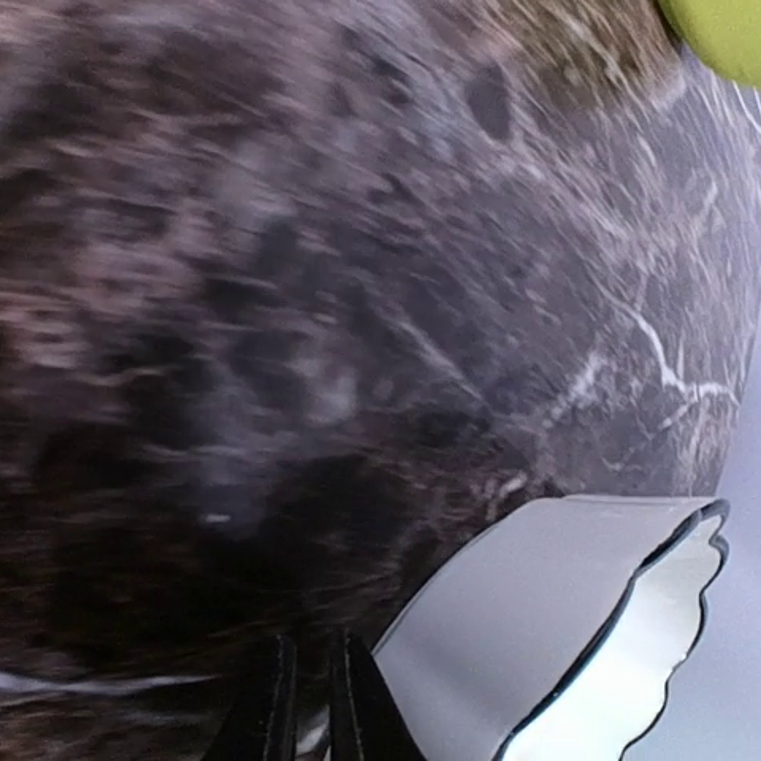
Prompt: Using the camera on my hand, how far up or down is the dark slab near x=225, y=302 from where I point?
Response: 6.5 centimetres up in the wrist view.

Prompt: What is the remaining forward travel for the fingers to reach the dark slab near x=225, y=302?
Response: It's 1.1 centimetres.

Prompt: Camera view: the dark slab near x=225, y=302 left or right of the gripper?
Response: Left, that's it.

